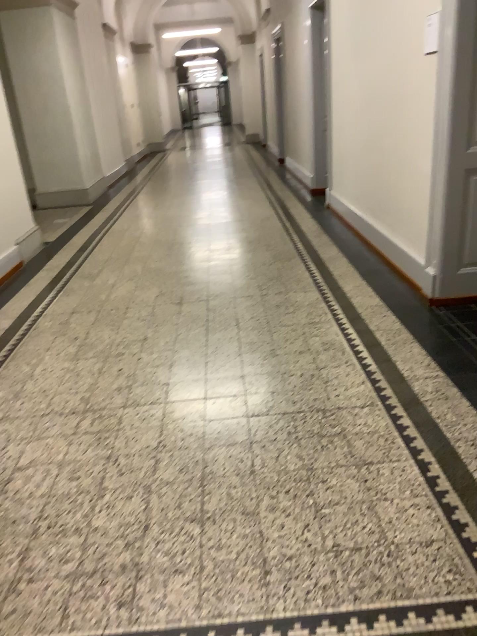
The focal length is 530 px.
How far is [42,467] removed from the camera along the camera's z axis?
7.36 ft

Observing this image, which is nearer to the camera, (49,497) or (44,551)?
(44,551)

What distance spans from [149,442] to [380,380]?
1180 mm

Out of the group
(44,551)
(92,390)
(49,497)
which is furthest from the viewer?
(92,390)

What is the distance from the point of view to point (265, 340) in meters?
3.21

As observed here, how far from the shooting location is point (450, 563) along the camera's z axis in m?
1.62

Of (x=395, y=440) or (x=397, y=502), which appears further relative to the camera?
(x=395, y=440)

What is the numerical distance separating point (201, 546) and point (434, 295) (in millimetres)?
2287

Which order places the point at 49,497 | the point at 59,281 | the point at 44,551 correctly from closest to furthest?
the point at 44,551
the point at 49,497
the point at 59,281

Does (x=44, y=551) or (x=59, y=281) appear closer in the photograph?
(x=44, y=551)

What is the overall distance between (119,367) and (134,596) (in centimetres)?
158

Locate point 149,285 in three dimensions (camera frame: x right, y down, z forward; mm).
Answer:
(-726, -208, 4348)

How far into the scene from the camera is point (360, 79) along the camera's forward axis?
4.63m

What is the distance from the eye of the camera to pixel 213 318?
11.8 feet

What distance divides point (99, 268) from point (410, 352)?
10.1ft

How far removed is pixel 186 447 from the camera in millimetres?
2283

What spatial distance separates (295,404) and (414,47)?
244cm

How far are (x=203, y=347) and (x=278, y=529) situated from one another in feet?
4.99

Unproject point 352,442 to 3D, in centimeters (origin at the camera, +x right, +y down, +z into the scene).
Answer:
(48, 55, 222)

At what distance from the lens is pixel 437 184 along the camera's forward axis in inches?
124

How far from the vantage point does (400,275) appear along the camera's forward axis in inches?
159

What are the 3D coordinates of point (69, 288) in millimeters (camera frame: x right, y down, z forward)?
(-1414, -192, 4457)

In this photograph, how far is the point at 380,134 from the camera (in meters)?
4.18
